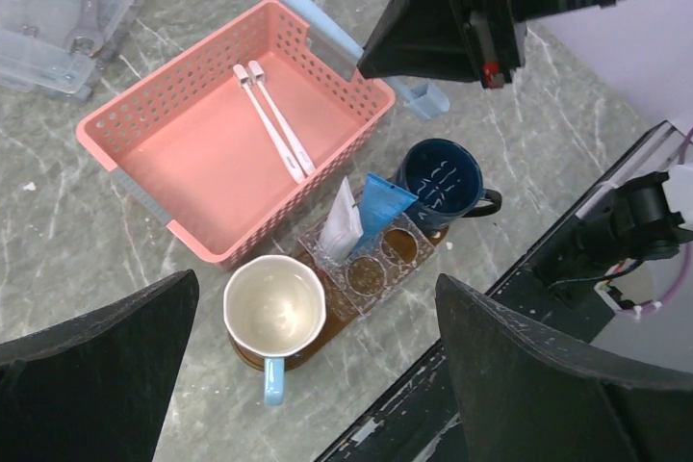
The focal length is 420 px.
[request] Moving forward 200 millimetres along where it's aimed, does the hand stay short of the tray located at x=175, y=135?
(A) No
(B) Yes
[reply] B
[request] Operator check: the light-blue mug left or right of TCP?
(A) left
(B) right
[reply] A
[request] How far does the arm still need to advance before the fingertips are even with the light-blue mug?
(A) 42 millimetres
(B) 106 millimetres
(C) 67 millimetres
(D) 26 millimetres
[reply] B
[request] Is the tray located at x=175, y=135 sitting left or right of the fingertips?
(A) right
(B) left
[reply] B
